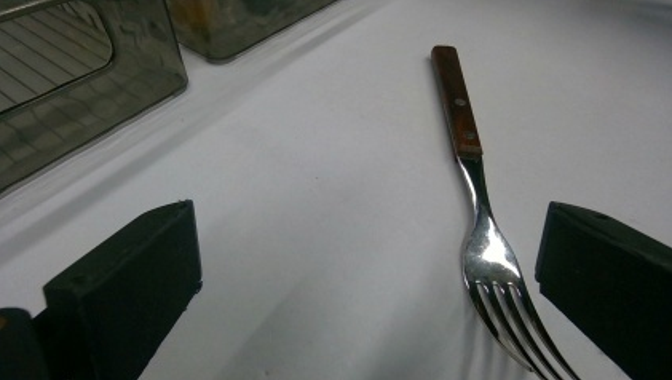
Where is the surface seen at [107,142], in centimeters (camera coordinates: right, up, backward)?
(-11.2, 2.3, -17.0)

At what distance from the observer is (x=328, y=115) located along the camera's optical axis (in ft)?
0.638

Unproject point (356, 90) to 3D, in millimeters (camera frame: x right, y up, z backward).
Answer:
(13, 61, -211)

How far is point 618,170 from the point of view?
0.604ft

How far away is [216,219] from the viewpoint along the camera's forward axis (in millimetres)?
147

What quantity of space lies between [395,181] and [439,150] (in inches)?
1.36

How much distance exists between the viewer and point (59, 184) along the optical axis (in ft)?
0.500

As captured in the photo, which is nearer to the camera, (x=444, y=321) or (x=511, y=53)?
(x=444, y=321)

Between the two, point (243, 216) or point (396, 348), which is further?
point (243, 216)

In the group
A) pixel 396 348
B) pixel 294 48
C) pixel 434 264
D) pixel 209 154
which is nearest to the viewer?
pixel 396 348

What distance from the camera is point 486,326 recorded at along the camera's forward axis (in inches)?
5.01

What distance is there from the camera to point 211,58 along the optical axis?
0.212m

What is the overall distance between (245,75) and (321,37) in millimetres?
68

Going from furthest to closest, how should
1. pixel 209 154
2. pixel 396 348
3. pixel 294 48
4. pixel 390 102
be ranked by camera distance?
pixel 294 48 > pixel 390 102 > pixel 209 154 > pixel 396 348

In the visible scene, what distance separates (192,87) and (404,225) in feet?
0.476

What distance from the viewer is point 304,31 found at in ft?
0.817

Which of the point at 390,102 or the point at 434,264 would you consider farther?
the point at 390,102

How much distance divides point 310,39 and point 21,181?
0.598 feet

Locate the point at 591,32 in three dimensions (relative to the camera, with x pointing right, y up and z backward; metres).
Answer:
(0.211, 0.130, -0.283)

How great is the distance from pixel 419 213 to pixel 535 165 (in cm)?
7.6

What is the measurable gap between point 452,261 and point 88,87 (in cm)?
17.4

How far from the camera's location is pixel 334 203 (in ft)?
0.515

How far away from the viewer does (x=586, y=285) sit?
0.234ft
